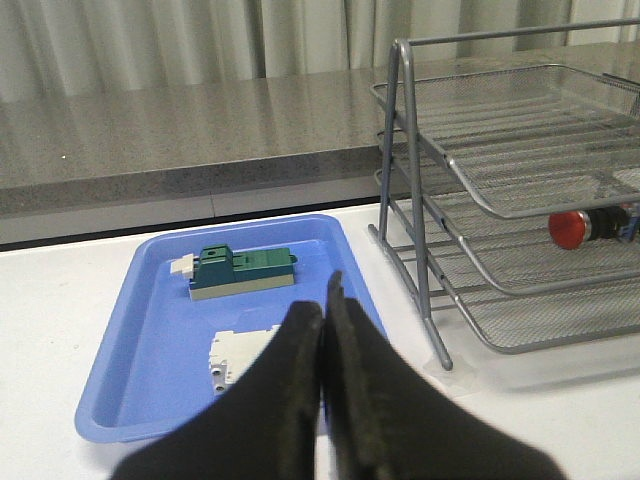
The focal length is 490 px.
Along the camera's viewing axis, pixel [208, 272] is 55.0 cm out.
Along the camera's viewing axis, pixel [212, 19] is 117.2 cm out.
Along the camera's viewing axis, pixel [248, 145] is 76.0 cm out.
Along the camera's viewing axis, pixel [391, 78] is 49.9 cm out.
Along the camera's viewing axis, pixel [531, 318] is 47.2 cm out.
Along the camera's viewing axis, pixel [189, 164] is 70.0 cm out.
